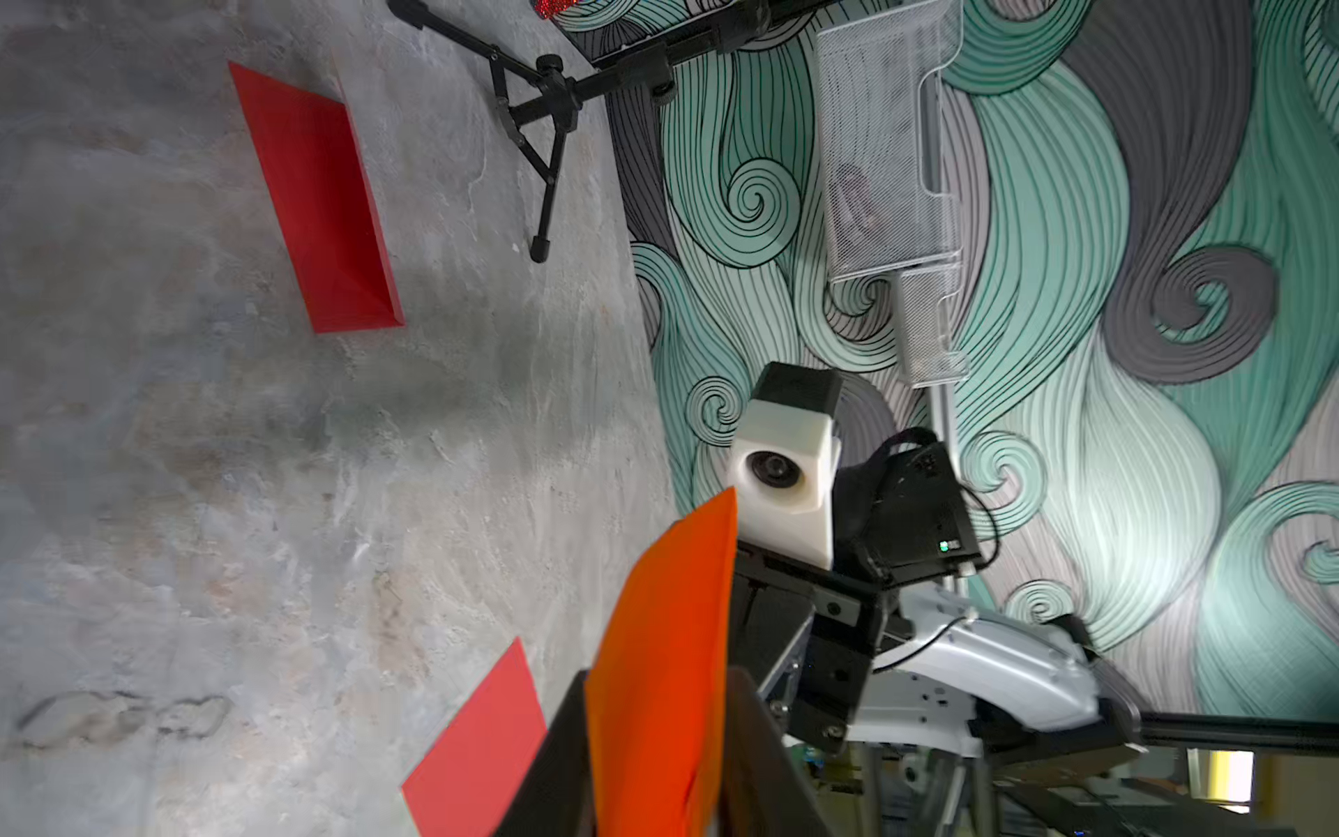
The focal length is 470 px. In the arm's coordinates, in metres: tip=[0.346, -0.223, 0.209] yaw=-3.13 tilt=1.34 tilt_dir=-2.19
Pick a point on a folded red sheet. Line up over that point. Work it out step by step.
Folded red sheet: at (319, 204)
Spot straight below the gripper: (117, 682)
Offset right in the image ~ 0.000 m
Offset up in the image ~ 0.217 m
Image right, in the arm's axes = (cos(yaw), sin(yaw)) = (cos(-3.13), sin(-3.13)) = (-1.000, -0.012)
Image up, in the arm's axes = (-sin(yaw), cos(yaw)) = (0.012, -1.000)
Move = offset right * image right + offset up * image up = 0.000 * (-1.000, -0.012) + 0.217 * (0.012, -1.000) = (0.003, -0.217) m
Target = tip + move = (0.346, -0.223) + (0.003, -0.217) = (0.349, -0.440) m
Length of the move = sqrt(0.003**2 + (-0.217)**2) = 0.217 m
Already lined up (within 0.02 m)? 0.217 >= 0.02, so no
